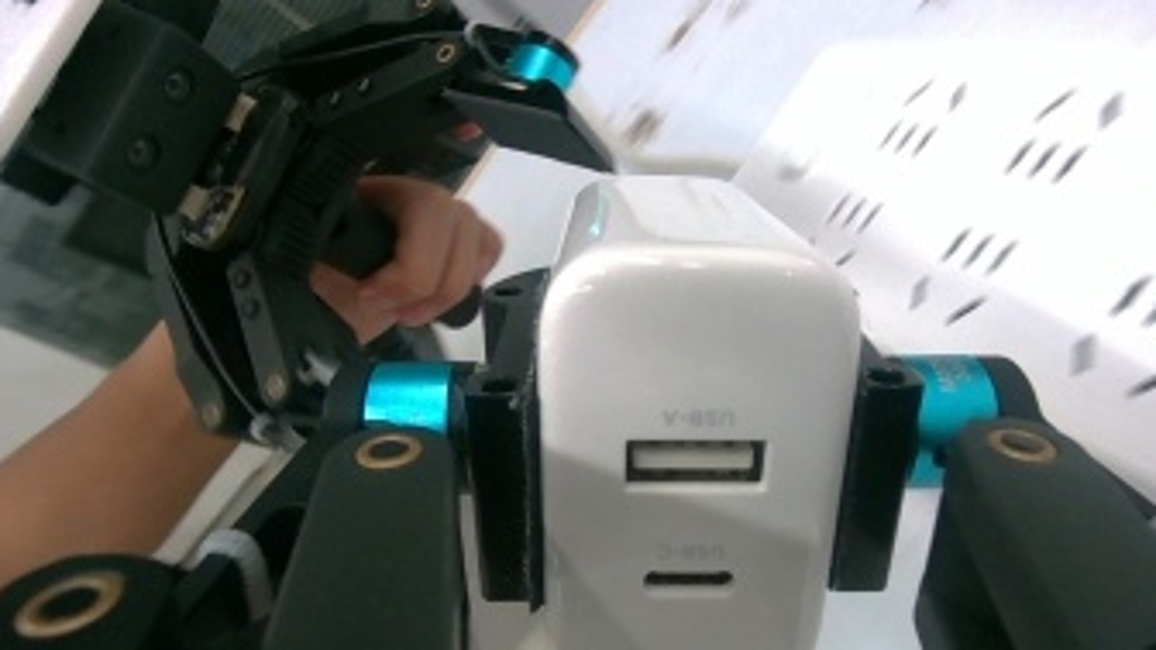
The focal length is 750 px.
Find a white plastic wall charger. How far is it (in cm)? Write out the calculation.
Pixel: (700, 321)
Edges: (541, 438), (844, 438)
Apparent size = 844 - 541 = 303 px
True size ≈ 3.4 cm
Distance = focal length × true size / apparent size = 750 × 3.4 / 303 = 8.4 cm
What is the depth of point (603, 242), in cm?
7.9
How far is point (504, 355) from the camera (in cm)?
9.3
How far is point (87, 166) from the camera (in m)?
0.18
